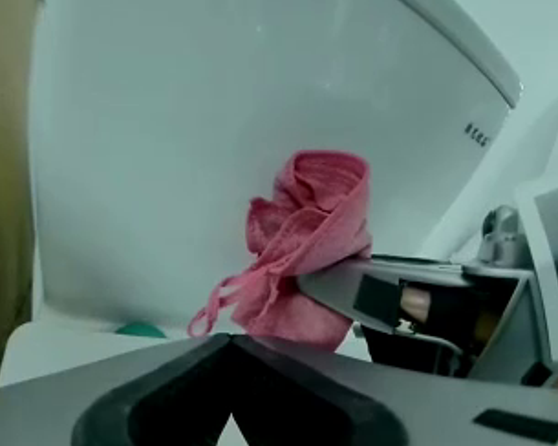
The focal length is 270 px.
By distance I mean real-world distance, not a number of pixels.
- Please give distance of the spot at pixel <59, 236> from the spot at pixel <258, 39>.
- about 18.3 cm
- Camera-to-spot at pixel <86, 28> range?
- about 9.2 cm
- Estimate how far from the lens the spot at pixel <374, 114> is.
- about 16.9 cm
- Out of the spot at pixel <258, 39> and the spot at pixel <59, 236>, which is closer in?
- the spot at pixel <258, 39>
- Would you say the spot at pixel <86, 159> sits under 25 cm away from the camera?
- yes
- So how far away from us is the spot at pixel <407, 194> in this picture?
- about 22.9 cm
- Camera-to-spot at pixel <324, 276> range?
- about 15.2 cm
